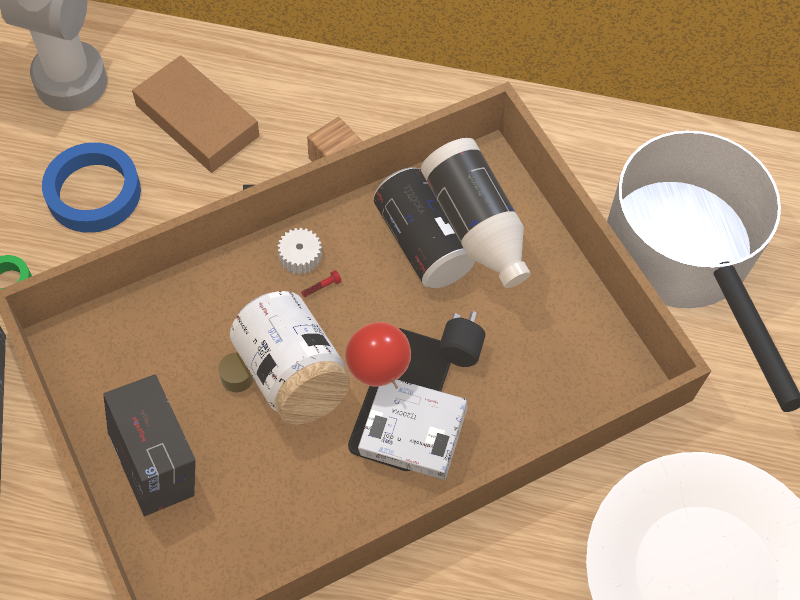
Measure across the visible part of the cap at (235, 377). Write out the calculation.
Real span ~ 4.0 cm
Edges: (223, 357), (243, 390)
Span in the image = sqrt((243 - 223)**2 + (390 - 357)**2) = 39 px
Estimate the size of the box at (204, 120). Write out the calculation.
Real span ~ 13.8 cm
Edges: (154, 75), (239, 151)
Span in the image = sqrt((239 - 154)**2 + (151 - 75)**2) = 114 px
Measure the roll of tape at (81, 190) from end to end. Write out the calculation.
Real span ~ 10.2 cm
Edges: (46, 201), (136, 174)
Span in the image = sqrt((136 - 46)**2 + (201 - 174)**2) = 94 px
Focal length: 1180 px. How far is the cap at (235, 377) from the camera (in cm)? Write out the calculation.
Distance = focal length * real span / span in the image = 1180 * 4.0 / 39 = 121.0 cm
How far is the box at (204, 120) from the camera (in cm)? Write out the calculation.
Distance = focal length * real span / span in the image = 1180 * 13.8 / 114 = 142.8 cm
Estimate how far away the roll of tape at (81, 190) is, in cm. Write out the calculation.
Distance = focal length * real span / span in the image = 1180 * 10.2 / 94 = 128.0 cm
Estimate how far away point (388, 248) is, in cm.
130.5
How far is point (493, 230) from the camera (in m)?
1.189
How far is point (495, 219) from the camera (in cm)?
119.2
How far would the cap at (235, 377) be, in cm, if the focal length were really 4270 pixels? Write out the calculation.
Distance = focal length * real span / span in the image = 4270 * 4.0 / 39 = 437.9 cm
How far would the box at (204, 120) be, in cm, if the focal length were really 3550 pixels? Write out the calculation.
Distance = focal length * real span / span in the image = 3550 * 13.8 / 114 = 429.7 cm
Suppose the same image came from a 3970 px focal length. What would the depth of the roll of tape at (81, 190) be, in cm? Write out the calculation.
Distance = focal length * real span / span in the image = 3970 * 10.2 / 94 = 430.8 cm
